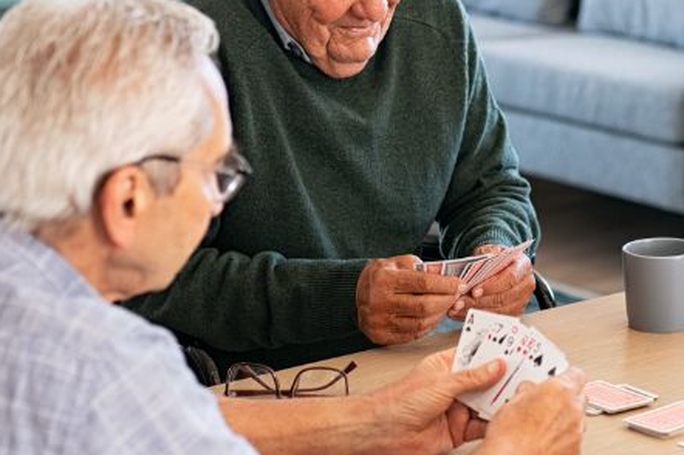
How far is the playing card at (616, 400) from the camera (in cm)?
214.3
